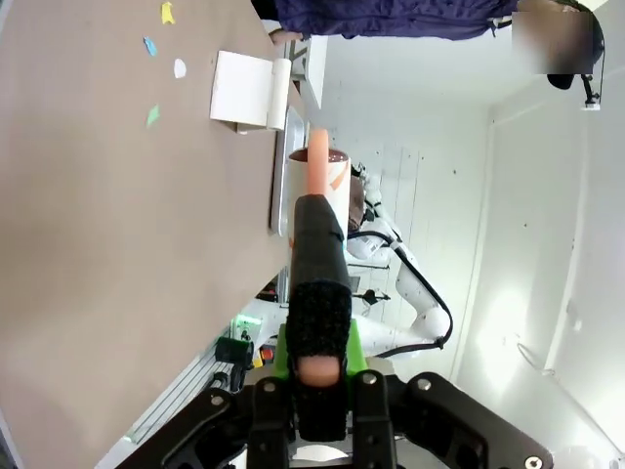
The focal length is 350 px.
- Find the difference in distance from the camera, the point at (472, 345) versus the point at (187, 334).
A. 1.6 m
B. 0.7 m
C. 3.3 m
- C.
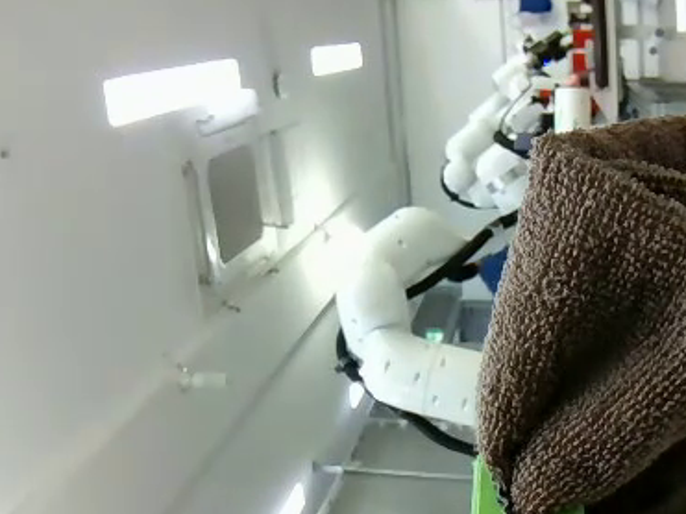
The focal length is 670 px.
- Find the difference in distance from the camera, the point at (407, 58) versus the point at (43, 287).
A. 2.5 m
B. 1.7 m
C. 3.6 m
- C.
